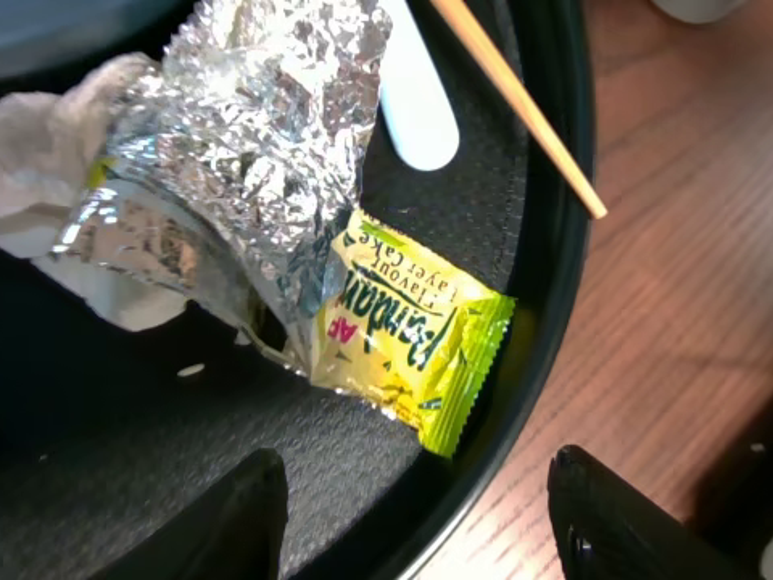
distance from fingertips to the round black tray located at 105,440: 98 mm
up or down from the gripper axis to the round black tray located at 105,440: down
